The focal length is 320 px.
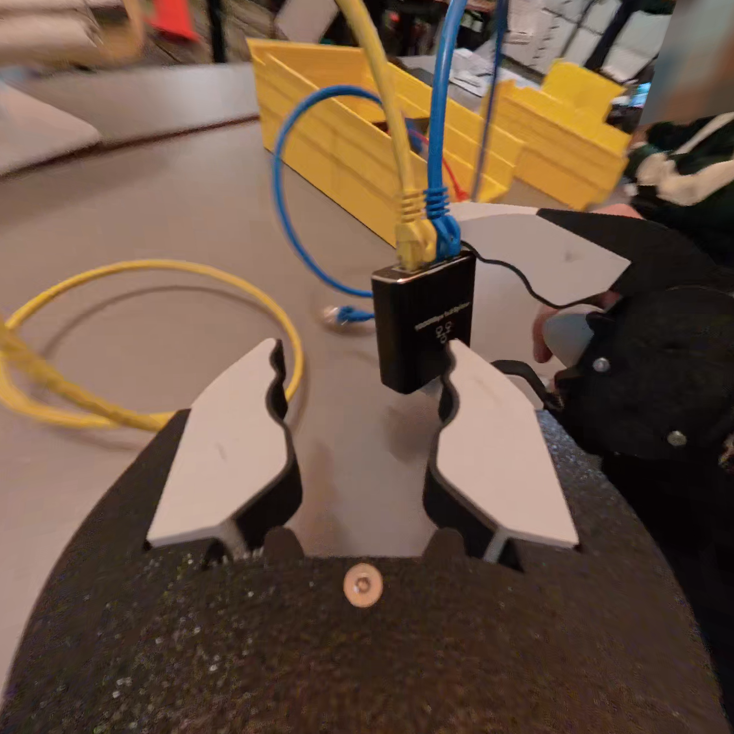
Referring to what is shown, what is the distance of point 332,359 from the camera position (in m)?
0.268

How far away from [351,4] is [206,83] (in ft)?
1.893

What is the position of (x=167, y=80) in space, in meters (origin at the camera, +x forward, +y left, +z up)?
(0.477, 0.301, 0.432)

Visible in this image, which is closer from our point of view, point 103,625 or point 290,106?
point 103,625

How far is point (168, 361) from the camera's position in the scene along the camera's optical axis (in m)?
0.230

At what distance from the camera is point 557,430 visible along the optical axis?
3.25 inches

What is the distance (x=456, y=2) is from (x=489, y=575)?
187 mm

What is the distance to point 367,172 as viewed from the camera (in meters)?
0.346

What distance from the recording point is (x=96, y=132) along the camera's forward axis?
352 mm

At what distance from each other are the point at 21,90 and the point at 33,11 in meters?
0.205

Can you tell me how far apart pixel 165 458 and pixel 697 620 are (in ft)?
0.890

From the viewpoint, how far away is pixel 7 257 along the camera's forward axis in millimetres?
244

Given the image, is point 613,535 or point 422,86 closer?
point 613,535

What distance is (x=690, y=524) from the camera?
14.2cm

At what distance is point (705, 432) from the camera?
4.99 inches

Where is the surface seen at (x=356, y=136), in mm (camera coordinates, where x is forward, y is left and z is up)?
(328, 11, 238)

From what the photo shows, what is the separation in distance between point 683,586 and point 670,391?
0.593 feet

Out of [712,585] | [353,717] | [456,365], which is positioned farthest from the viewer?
[712,585]

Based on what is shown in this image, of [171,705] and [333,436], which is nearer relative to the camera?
[171,705]

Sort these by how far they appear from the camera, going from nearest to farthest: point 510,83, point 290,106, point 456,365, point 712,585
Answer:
point 456,365
point 712,585
point 290,106
point 510,83

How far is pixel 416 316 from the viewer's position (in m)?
0.139

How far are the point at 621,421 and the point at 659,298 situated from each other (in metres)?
0.053

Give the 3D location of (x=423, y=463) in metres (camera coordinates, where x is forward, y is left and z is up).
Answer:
(0.236, -0.042, -0.073)
